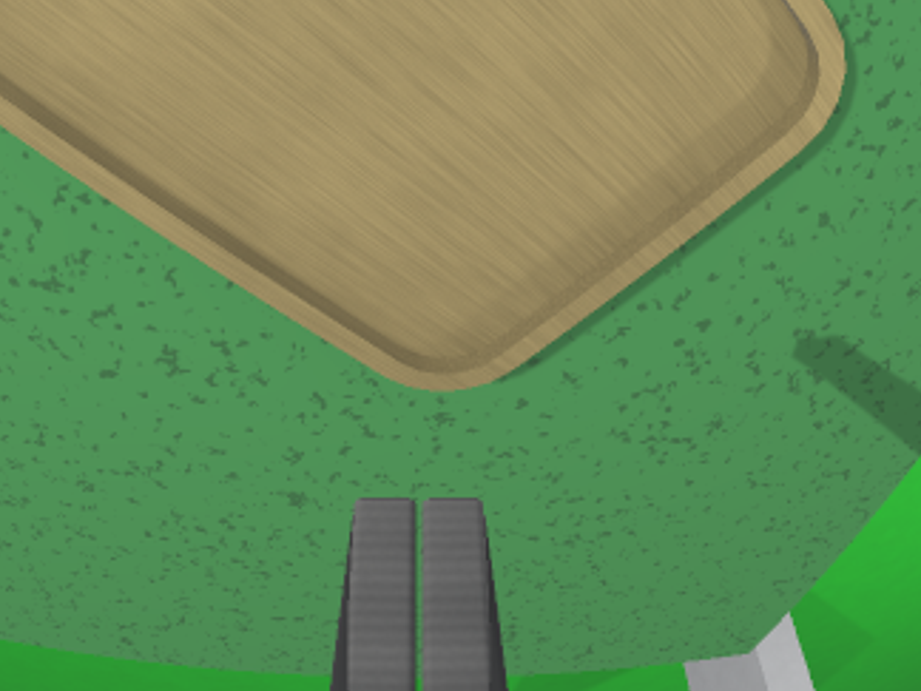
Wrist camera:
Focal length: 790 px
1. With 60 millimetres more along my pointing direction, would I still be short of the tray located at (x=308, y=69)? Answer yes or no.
Yes.
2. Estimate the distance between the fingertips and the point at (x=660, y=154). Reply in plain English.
139 millimetres away.
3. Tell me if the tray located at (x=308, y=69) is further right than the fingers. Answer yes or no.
No.
